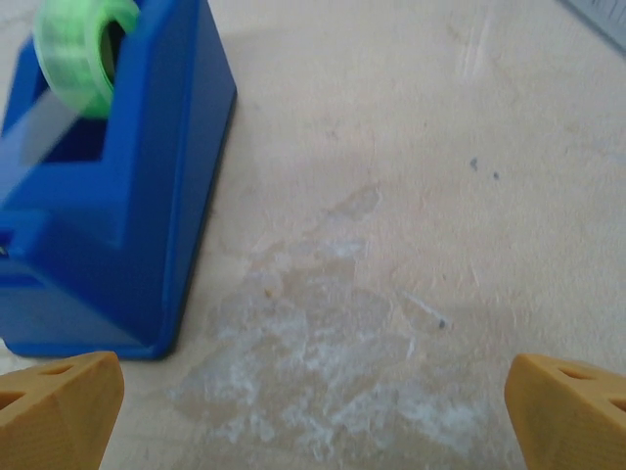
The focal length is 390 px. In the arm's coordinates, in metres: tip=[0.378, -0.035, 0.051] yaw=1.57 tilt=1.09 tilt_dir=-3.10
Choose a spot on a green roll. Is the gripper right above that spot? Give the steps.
Green roll: pixel (76, 33)
Spot straight below the gripper: (323, 406)
Offset right in the image ≈ -0.073 m
Offset up in the image ≈ 0.096 m
Image right, in the arm's axes = (cos(yaw), sin(yaw)) = (cos(1.57), sin(1.57)) = (0.001, 1.000)
Image up, in the arm's axes = (-sin(yaw), cos(yaw)) = (-1.000, 0.001)
Move = offset right × image right + offset up × image up = -0.073 × (0.001, 1.000) + 0.096 × (-1.000, 0.001) = (-0.096, -0.073) m
Target = tip + move = (0.378, -0.035) + (-0.096, -0.073) = (0.282, -0.108) m
Length of the move = √((-0.096)² + (-0.073)²) = 0.121 m
Lined up (within 0.02 m)? 0.121 ≥ 0.02, so no
